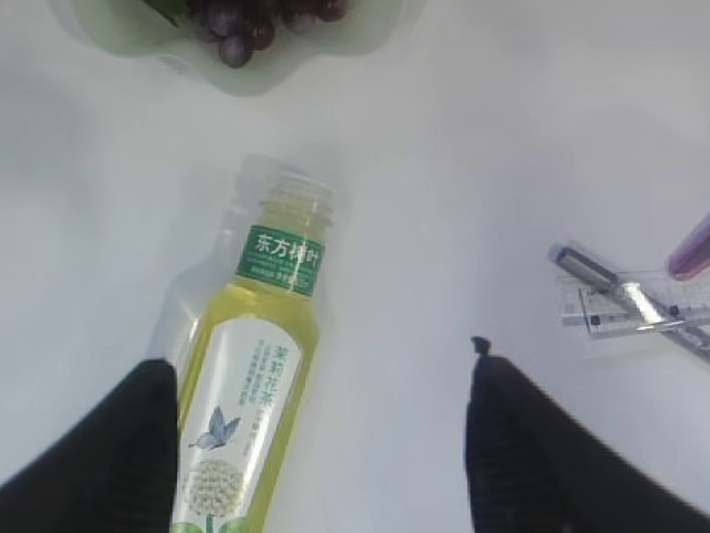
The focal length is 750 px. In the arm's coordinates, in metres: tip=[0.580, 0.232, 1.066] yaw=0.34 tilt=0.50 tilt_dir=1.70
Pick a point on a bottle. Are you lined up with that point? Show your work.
Bottle: at (254, 350)
Spot straight below the gripper: (260, 339)
Error right in the picture ≈ -0.003 m
Error up in the picture ≈ -0.005 m
Picture right, in the arm's axes = (cos(yaw), sin(yaw)) = (cos(0.34), sin(0.34)) = (0.943, 0.333)
Picture up, in the arm's axes = (-sin(yaw), cos(yaw)) = (-0.333, 0.943)
Move = error right · picture right + error up · picture up = -0.003 · (0.943, 0.333) + (-0.005) · (-0.333, 0.943) = (-0.001, -0.006) m
New position = tip + move = (0.580, 0.232) + (-0.001, -0.006) = (0.579, 0.226) m
Distance to move = √((-0.001)² + (-0.006)²) = 0.006 m
Lined up (within 0.02 m)? 0.006 < 0.02, so yes
